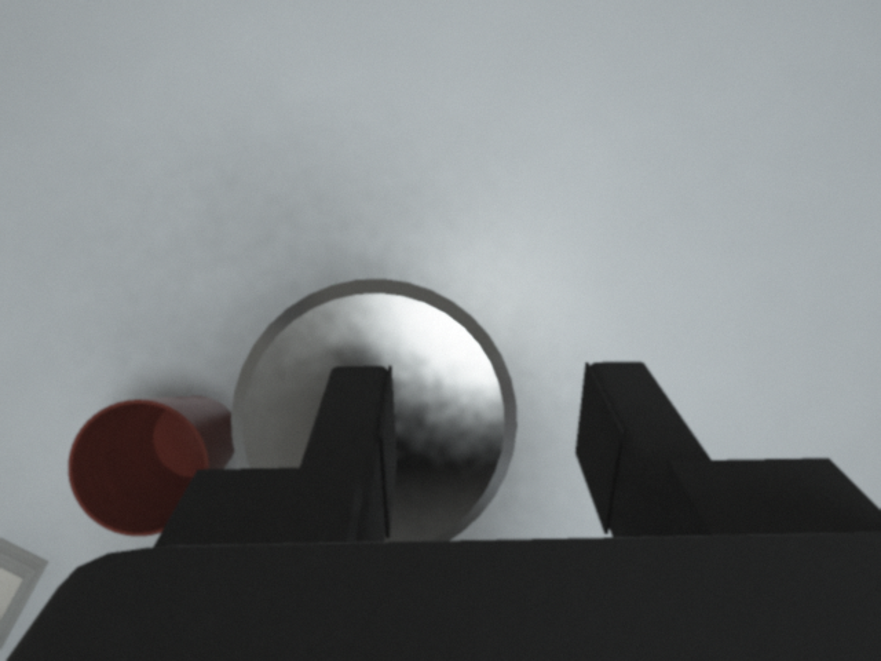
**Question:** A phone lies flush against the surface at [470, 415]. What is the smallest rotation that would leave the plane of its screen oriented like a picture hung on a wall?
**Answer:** 90°

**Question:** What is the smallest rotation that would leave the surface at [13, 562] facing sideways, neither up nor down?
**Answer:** 0°

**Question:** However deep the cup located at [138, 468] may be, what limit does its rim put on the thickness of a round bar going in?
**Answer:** 4.5 centimetres

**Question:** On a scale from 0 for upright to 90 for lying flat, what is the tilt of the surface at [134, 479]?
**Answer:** 7°

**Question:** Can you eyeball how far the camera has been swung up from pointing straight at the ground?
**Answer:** 3°

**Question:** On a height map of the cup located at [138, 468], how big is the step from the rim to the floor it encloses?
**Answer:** 4.8 centimetres

